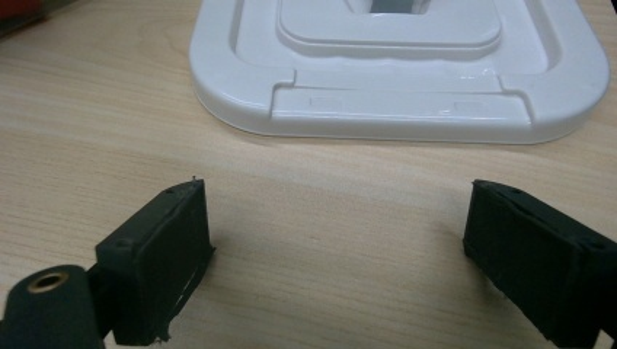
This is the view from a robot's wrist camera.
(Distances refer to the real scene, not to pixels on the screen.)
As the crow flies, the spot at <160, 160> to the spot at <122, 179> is 14 mm.
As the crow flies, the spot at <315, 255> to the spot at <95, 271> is 61 mm.
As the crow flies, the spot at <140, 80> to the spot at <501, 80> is 148 mm.
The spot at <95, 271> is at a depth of 54 mm.
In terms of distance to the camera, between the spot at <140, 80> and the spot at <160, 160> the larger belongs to the spot at <140, 80>.
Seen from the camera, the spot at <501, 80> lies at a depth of 119 mm.
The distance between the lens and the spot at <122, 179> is 114 mm.
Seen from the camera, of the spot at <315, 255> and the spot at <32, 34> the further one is the spot at <32, 34>.
